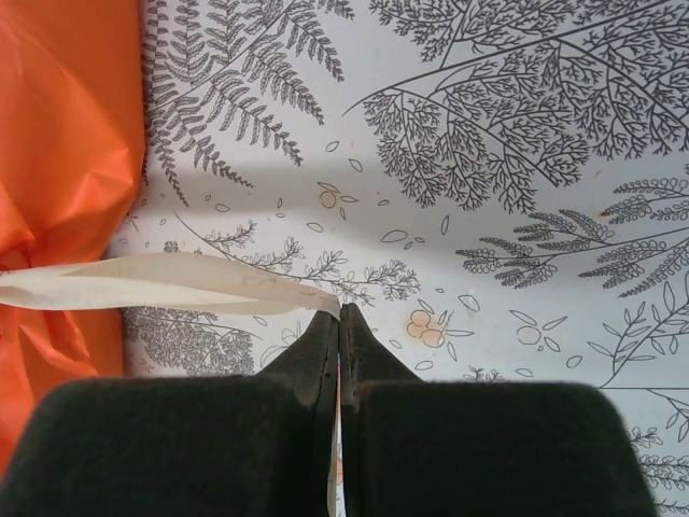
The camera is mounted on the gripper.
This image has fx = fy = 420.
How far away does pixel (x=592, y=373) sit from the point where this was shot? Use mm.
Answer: 151
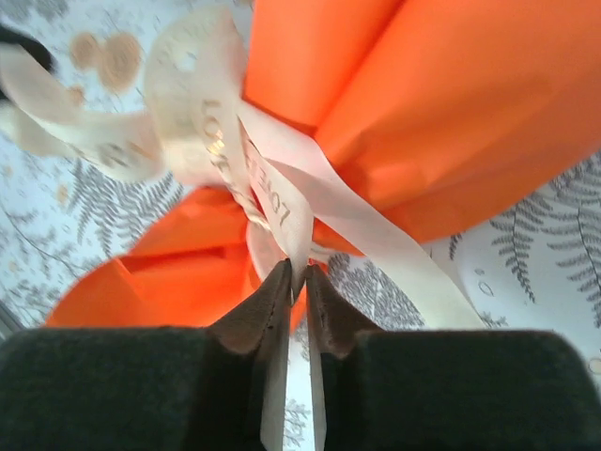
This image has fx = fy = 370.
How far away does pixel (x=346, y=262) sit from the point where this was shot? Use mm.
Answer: 219
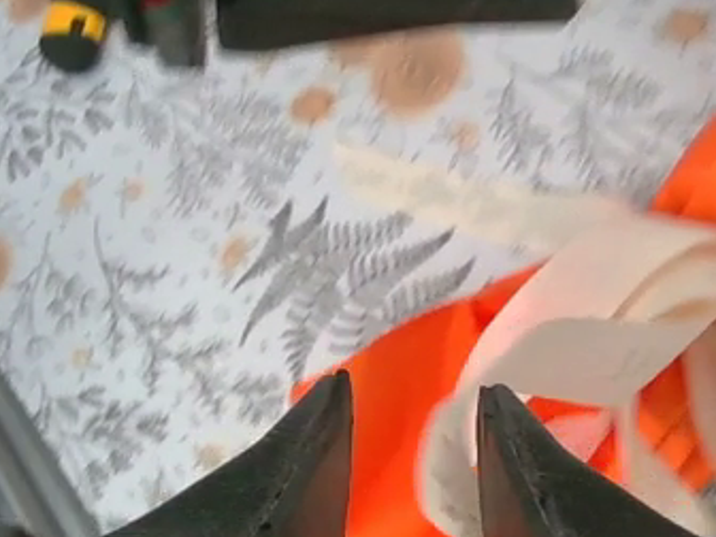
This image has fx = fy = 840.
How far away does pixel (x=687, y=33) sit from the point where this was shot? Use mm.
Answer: 341
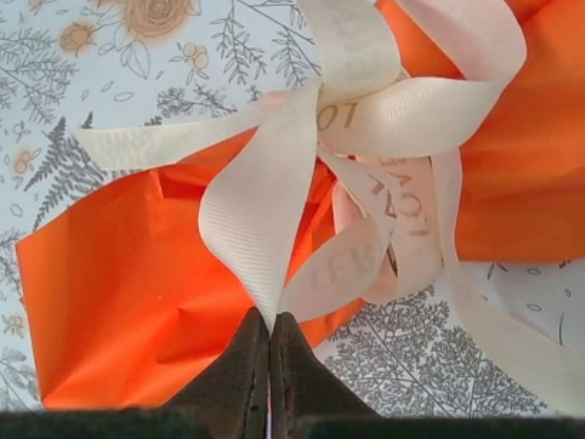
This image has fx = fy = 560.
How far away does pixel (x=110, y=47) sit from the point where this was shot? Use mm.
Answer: 332
